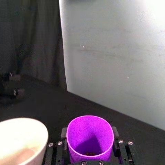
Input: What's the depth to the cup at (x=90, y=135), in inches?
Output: 6.5 inches.
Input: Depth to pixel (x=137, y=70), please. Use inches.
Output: 27.3 inches.
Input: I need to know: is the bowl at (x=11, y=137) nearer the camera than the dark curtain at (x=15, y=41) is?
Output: Yes.
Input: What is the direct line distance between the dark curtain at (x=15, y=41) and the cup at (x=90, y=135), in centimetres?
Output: 82.6 centimetres.
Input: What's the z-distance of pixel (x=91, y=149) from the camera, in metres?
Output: 0.171 metres.
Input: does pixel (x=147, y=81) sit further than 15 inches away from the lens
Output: Yes.
